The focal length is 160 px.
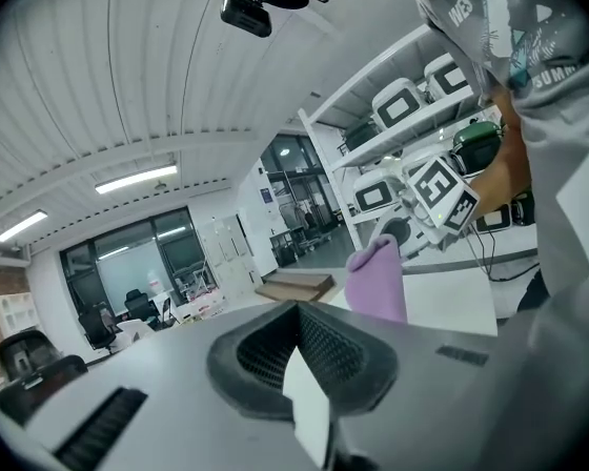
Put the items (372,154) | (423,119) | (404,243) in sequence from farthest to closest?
(372,154) → (423,119) → (404,243)

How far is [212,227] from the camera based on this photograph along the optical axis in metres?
3.18

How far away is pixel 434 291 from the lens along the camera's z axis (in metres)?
0.43

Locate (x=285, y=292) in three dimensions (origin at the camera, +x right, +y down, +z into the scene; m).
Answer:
(-0.155, 0.995, 2.664)

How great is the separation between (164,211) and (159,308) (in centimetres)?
218.6

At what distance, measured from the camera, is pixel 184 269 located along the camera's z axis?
3287 mm

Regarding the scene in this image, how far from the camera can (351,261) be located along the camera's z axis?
0.27m

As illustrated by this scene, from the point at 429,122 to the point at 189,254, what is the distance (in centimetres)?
453.4

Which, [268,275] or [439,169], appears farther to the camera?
[268,275]

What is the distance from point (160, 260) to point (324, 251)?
12.594ft

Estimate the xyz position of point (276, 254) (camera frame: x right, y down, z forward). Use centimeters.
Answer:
(-47.4, 50.5, 405.5)

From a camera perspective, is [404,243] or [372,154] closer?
[404,243]

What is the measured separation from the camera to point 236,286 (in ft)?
10.84

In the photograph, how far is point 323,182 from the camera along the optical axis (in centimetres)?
589.9

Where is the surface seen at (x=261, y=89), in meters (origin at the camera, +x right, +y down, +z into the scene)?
(-0.428, -1.844, 1.536)

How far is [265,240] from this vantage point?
397.9cm

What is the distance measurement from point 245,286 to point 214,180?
2.67 meters

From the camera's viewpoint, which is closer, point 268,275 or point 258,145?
point 258,145

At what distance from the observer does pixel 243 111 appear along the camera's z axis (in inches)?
71.78

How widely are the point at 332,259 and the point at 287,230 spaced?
2003mm

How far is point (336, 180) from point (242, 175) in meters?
3.02

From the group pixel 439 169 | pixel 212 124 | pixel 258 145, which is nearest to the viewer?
pixel 439 169

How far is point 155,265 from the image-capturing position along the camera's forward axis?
9.519 ft
